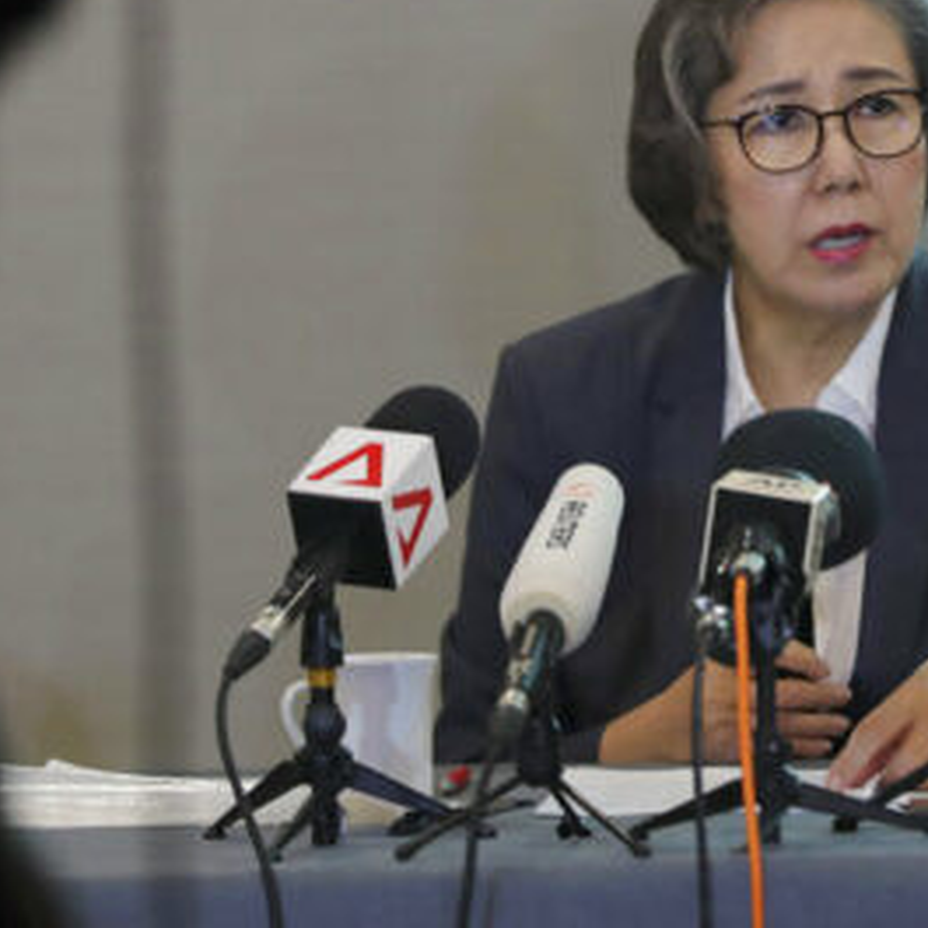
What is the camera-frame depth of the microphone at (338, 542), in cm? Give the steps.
Edge pixels: (458, 394), (229, 680)
Actual size across the line of sight: about 20.5 cm
Apparent size = sqrt((458 - 229)^2 + (680 - 394)^2) = 366 px
Focal length: about 9250 px
Distance = focal length * actual size / apparent size = 9250 * 20.5 / 366 = 518.1 cm
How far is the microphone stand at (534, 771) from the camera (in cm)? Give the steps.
Edge pixels: (393, 851), (646, 851)
Actual size across the line of sight: about 14.1 cm
Apparent size = 646 - 393 = 253 px
Distance = focal length * actual size / apparent size = 9250 * 14.1 / 253 = 515.5 cm
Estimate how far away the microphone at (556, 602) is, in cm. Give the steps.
Edge pixels: (600, 465), (501, 740)
Actual size across the line of sight: about 16.2 cm
Apparent size = sqrt((600 - 501)^2 + (740 - 465)^2) = 292 px
Distance = focal length * actual size / apparent size = 9250 * 16.2 / 292 = 513.2 cm
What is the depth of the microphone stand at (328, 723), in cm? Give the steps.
Edge pixels: (319, 580), (319, 847)
Actual size across the line of sight: about 14.9 cm
Apparent size = 847 - 580 = 267 px
Distance = focal length * actual size / apparent size = 9250 * 14.9 / 267 = 516.2 cm
